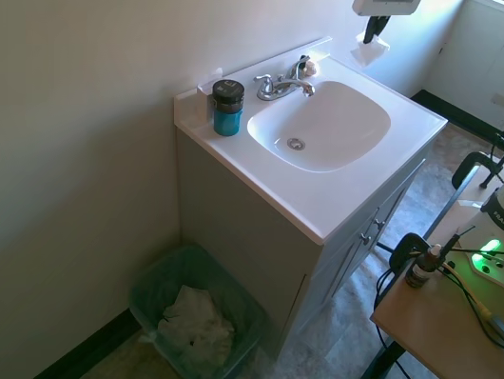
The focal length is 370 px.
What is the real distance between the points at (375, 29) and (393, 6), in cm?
7.2
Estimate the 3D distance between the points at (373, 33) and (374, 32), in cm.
0.3
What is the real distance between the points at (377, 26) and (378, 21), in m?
0.015
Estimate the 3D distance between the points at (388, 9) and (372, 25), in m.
0.057
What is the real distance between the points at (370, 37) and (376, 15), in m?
0.067
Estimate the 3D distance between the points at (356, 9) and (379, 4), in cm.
6.4
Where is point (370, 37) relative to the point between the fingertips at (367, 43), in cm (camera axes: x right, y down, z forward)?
0.0, -0.7, -2.9
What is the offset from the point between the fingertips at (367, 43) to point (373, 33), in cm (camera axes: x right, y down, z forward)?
0.6, -1.5, -3.6
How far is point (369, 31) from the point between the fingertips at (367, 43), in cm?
4.1
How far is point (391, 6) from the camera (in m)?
0.947
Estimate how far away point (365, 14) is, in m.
0.932
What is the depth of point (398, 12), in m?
0.977
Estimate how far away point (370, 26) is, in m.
0.999
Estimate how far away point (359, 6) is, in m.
0.905
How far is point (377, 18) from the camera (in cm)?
97.0
